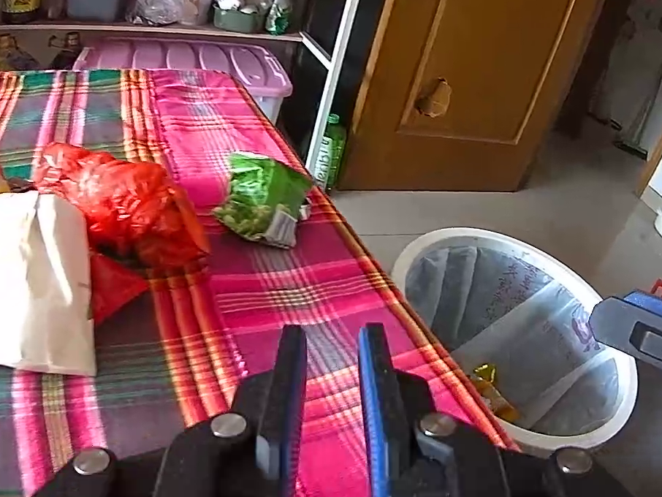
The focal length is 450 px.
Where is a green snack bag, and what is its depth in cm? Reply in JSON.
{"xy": [264, 202], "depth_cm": 27.5}
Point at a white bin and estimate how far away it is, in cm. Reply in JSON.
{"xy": [519, 340], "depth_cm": 44.4}
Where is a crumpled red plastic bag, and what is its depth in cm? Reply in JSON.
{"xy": [125, 205], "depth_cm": 21.2}
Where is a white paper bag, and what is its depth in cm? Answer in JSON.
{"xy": [33, 282], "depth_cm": 16.5}
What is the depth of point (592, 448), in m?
0.246
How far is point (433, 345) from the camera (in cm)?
24.3
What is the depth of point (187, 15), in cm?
107.2
